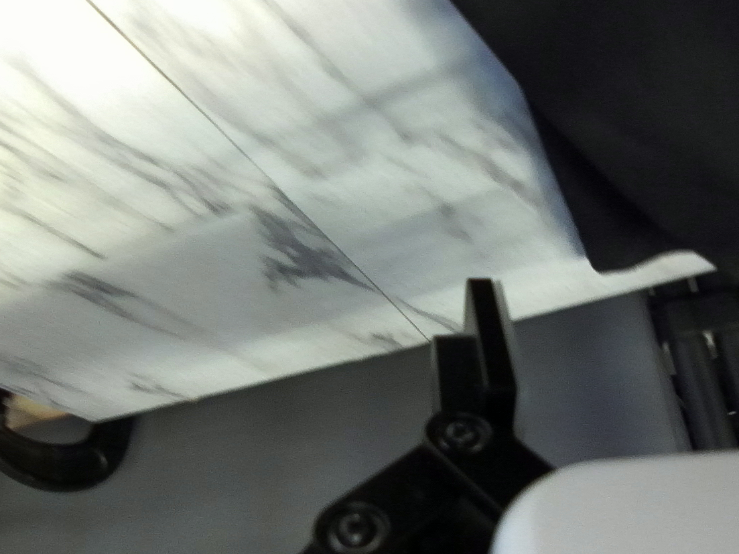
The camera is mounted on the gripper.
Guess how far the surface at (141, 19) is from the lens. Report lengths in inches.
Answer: 9.3in
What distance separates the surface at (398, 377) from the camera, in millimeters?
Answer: 453mm
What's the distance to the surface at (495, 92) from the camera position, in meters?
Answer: 0.260m
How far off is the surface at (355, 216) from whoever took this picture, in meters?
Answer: 0.324m
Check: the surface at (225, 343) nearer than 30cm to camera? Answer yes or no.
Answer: No
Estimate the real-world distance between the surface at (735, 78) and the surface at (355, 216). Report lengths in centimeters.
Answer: 16.4cm
